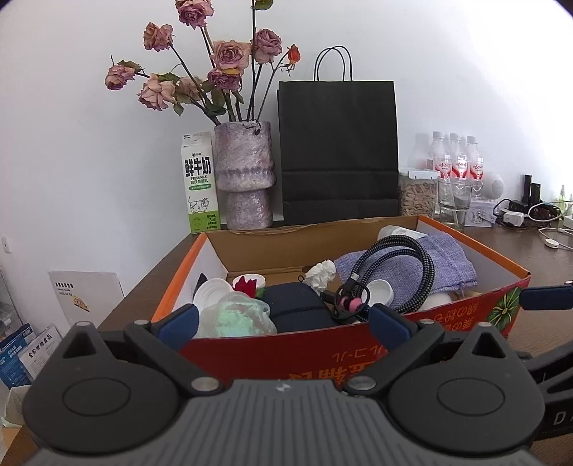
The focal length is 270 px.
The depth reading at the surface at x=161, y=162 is 654 millimetres.
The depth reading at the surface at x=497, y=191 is 571 millimetres.
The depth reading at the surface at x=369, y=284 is 241 millimetres.
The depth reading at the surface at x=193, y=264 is 270 millimetres.
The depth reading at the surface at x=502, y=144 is 582 millimetres.
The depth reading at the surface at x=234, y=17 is 511 millimetres.
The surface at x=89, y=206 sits 700 millimetres from the camera.
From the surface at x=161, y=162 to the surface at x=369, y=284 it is 639 millimetres.
